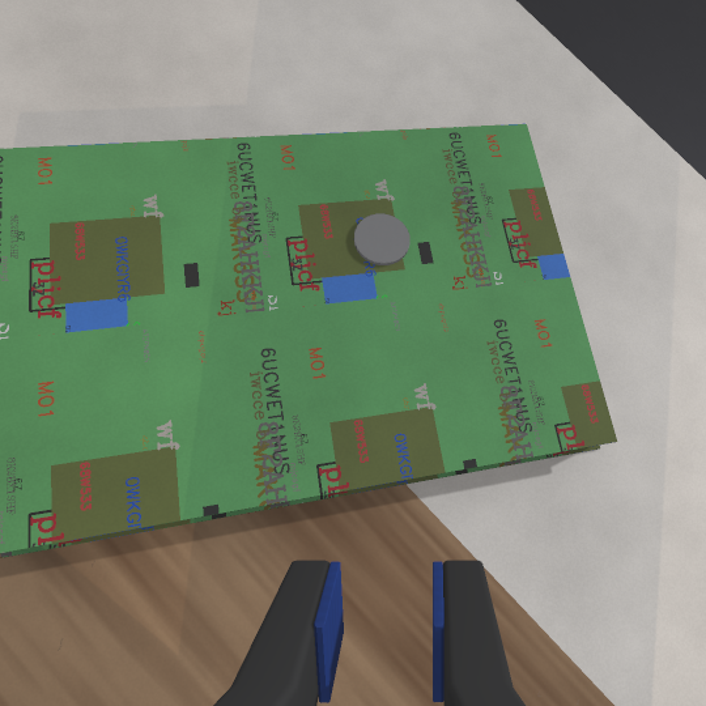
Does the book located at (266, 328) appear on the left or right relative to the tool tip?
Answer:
Left
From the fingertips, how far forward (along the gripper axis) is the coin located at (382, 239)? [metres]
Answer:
About 0.126 metres
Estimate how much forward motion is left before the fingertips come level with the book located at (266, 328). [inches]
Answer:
About 4.0 inches
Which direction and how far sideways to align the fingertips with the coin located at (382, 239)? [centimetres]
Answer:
1.0 centimetres to the left
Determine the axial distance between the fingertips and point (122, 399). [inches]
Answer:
About 3.2 inches
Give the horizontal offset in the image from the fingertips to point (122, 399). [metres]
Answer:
0.086 metres to the left
